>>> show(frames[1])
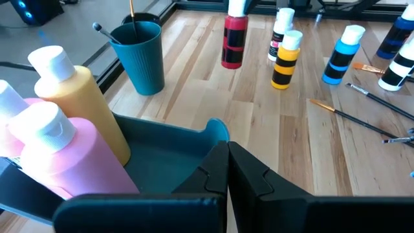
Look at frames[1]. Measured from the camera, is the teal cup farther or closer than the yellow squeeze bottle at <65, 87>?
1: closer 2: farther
2
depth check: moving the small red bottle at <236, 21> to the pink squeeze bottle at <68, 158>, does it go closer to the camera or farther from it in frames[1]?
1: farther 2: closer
2
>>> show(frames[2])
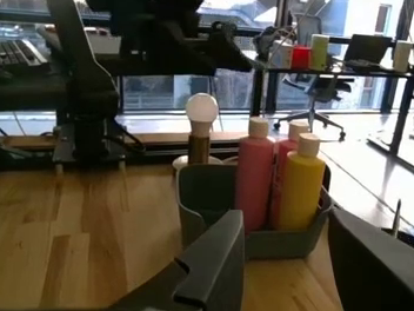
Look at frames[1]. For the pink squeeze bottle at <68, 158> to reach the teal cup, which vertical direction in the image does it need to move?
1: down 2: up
2
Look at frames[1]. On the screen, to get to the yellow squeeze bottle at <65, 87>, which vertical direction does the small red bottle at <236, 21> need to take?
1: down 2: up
1
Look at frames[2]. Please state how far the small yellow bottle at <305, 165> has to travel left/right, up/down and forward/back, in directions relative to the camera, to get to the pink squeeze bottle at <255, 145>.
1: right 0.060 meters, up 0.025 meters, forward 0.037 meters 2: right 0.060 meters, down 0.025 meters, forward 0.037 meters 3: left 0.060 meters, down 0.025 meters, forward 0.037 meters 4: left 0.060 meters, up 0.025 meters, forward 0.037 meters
4
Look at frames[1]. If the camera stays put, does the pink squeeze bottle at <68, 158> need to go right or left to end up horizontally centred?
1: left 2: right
2
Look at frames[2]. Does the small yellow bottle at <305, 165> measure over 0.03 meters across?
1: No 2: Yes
2
